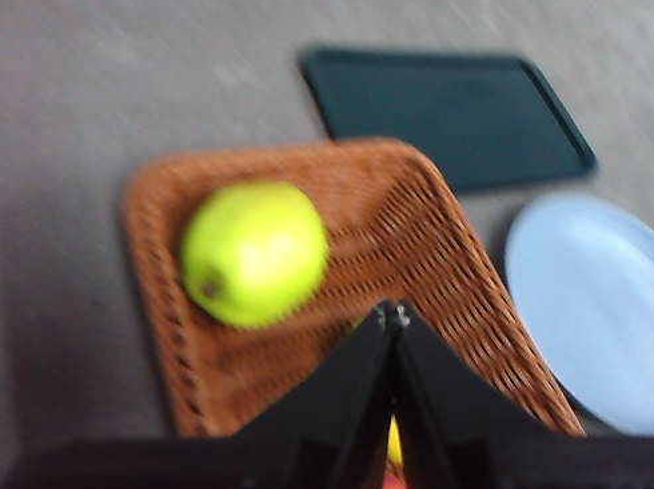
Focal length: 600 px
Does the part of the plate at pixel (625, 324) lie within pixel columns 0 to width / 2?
No.
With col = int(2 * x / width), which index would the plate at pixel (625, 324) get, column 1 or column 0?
Column 1.
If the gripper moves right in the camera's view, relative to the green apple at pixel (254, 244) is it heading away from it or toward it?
Away from it.
